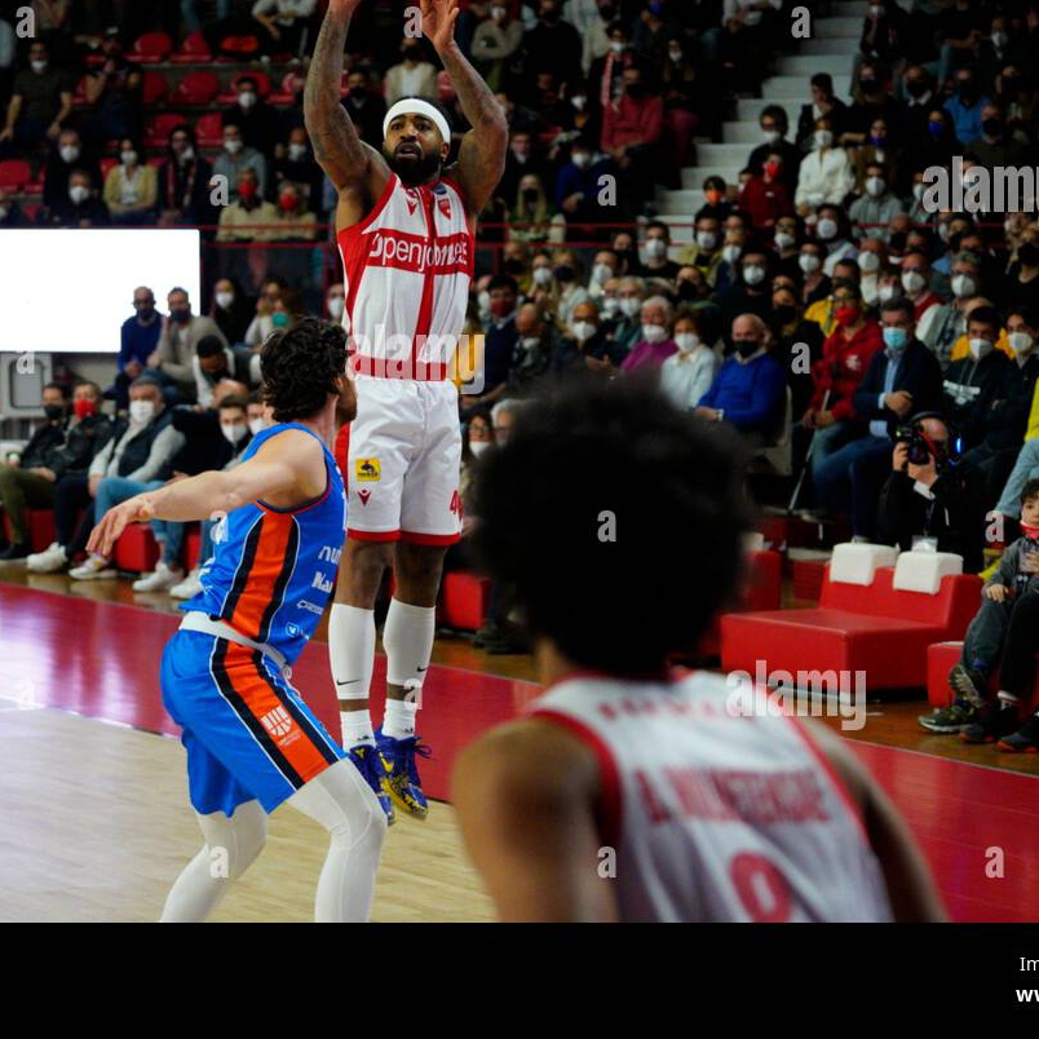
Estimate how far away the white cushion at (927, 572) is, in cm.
985.2
